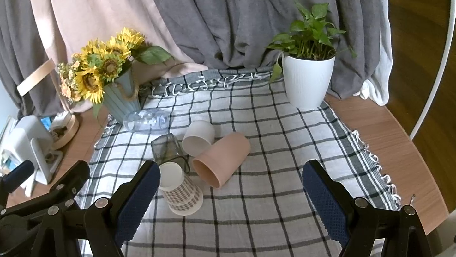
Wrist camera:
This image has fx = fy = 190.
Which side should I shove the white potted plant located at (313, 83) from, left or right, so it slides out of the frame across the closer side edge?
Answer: Left
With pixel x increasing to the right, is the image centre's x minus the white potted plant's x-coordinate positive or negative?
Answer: Negative
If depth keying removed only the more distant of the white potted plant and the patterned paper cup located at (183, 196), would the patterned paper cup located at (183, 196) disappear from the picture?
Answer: No
